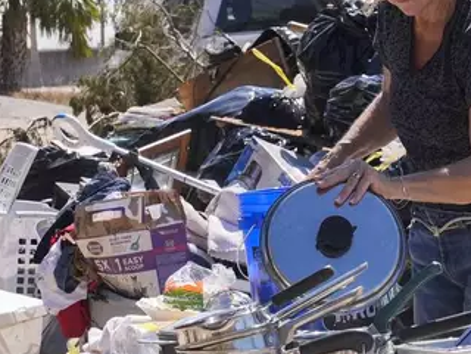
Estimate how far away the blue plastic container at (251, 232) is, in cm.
290.4
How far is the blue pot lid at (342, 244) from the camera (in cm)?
240.2
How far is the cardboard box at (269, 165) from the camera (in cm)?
567.6
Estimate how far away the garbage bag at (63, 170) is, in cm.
626.2
